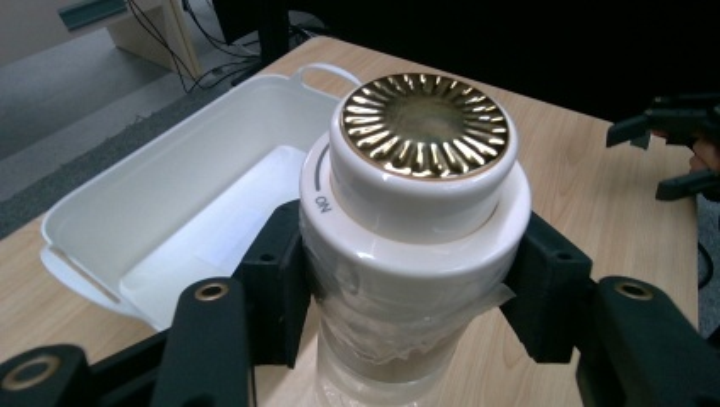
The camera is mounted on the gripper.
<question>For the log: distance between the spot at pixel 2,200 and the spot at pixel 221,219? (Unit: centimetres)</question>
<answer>130.6 centimetres</answer>
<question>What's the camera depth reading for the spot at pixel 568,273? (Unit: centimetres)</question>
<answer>6.8 centimetres</answer>
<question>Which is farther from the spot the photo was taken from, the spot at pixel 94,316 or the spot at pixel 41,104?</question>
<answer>the spot at pixel 41,104</answer>
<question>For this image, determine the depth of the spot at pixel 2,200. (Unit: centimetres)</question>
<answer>119.4 centimetres</answer>
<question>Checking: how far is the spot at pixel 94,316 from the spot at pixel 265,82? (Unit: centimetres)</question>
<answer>27.3 centimetres</answer>
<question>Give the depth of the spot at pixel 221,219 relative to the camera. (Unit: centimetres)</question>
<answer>38.2 centimetres</answer>
